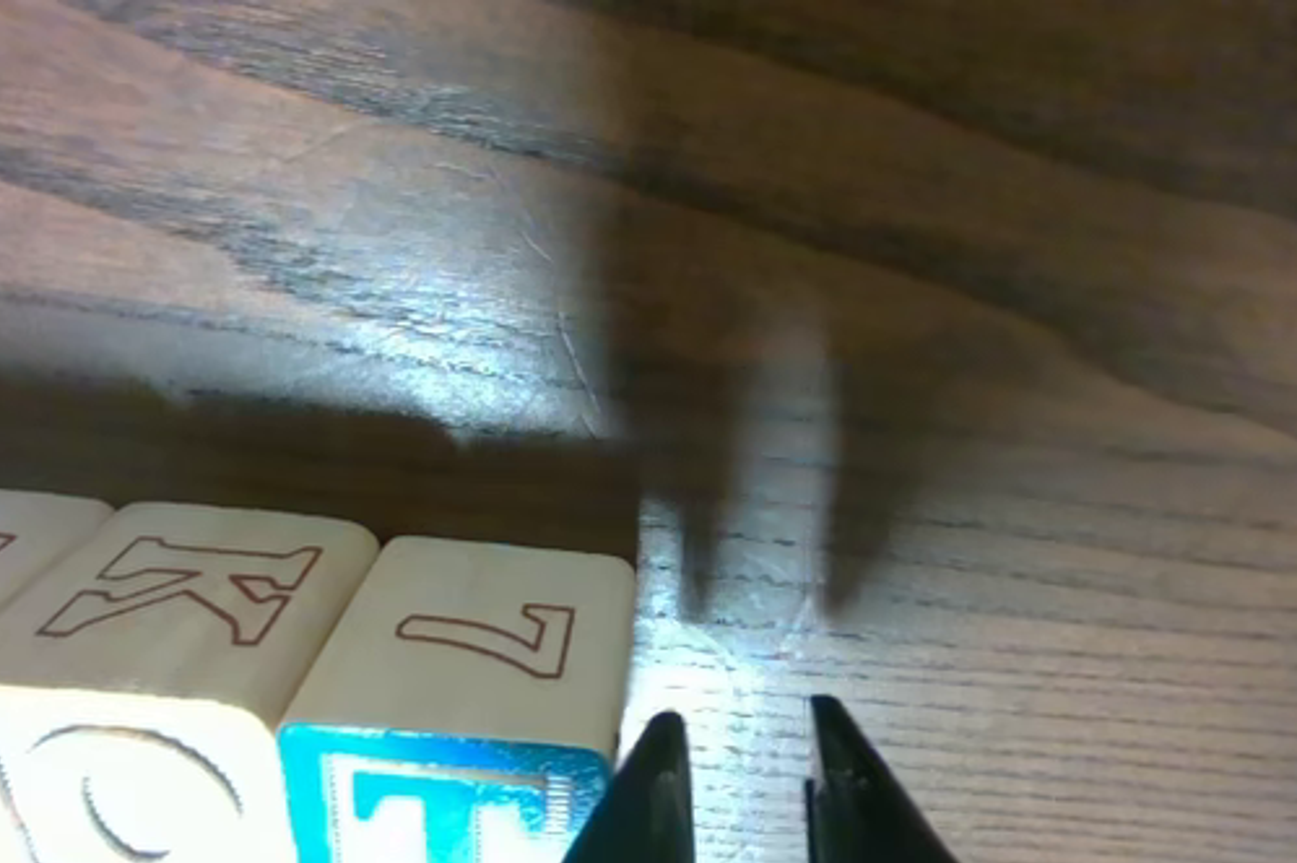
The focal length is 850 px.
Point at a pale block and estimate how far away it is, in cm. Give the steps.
Location: (448, 739)
Endpoints: (287, 724), (611, 756)
Size in the image = sqrt((611 - 287)**2 + (756 - 724)**2) = 326 px
True size ~ 3.0 cm
Depth = focal length * true size / size in the image = 850 * 3.0 / 326 = 7.8 cm
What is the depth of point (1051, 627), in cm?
10.7
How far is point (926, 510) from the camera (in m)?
0.099
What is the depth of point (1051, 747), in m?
0.117
